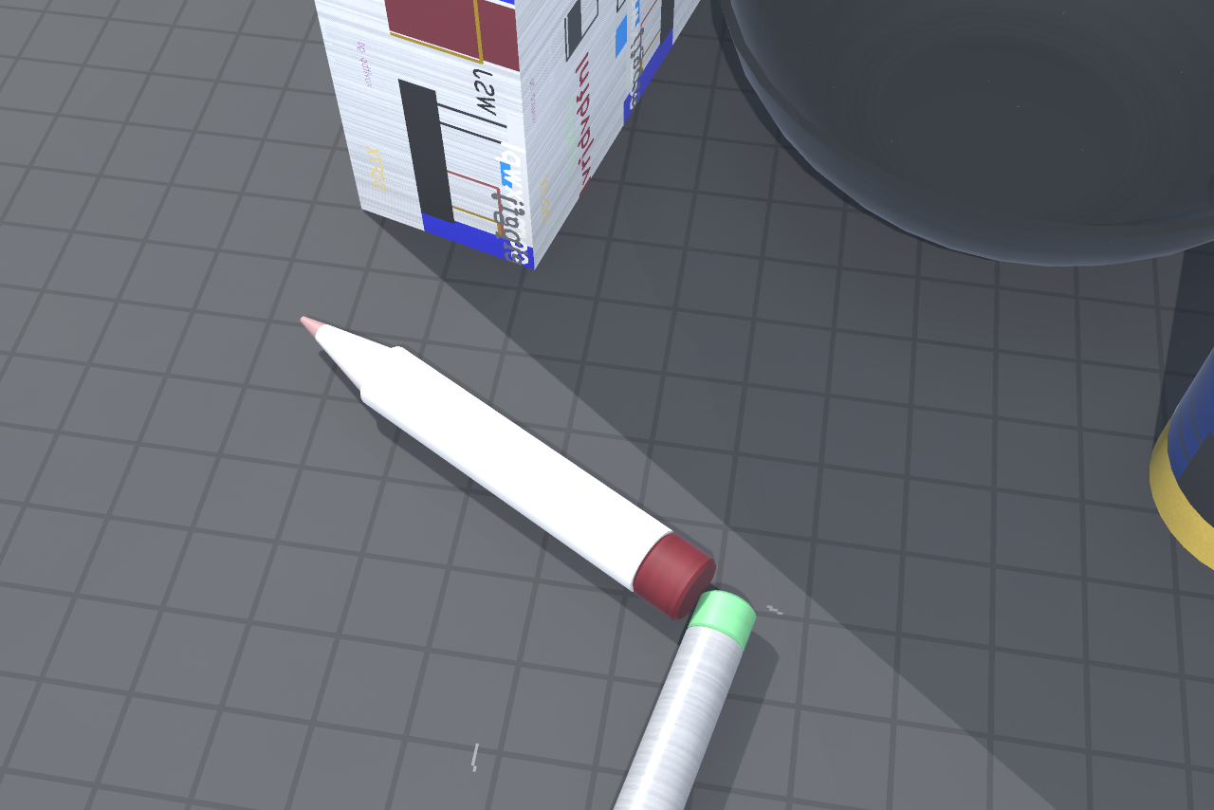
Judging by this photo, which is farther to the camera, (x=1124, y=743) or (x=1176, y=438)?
(x=1176, y=438)

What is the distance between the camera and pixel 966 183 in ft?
1.403

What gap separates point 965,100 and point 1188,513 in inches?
6.29

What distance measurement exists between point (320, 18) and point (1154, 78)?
0.872ft

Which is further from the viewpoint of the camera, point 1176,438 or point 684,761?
point 1176,438

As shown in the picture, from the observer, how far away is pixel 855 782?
1.079ft

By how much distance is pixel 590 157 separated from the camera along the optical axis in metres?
0.426

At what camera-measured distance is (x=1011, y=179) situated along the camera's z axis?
1.405ft

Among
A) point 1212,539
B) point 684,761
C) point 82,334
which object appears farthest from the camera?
point 82,334

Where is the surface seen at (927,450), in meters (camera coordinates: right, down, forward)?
(0.087, 0.012, 0.379)

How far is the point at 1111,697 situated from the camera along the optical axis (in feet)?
1.116

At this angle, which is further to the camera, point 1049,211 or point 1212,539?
point 1049,211

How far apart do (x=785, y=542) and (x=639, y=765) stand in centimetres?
7.7

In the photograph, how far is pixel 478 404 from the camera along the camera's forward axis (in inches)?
14.50

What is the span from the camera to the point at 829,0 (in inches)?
17.82

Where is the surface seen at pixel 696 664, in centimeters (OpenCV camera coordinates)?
(2.1, 6.2, 33.0)

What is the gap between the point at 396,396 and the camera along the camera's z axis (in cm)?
37.0

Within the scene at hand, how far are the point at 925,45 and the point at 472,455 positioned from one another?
0.218 meters

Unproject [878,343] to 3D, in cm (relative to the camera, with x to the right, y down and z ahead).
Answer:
(7.8, -1.8, 39.9)

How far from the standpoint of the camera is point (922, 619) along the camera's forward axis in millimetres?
352

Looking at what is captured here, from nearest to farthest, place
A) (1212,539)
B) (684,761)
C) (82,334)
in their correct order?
(684,761) < (1212,539) < (82,334)

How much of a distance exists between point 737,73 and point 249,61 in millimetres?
163

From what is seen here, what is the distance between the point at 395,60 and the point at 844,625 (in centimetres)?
18.7
